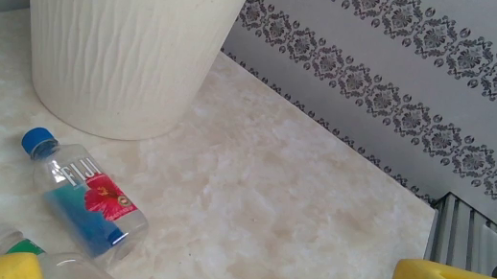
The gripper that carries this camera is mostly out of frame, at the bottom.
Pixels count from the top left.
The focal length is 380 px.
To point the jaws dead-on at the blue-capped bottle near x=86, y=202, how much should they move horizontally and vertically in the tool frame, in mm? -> left 116 and down 128
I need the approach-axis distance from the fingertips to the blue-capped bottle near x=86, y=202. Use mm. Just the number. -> 206
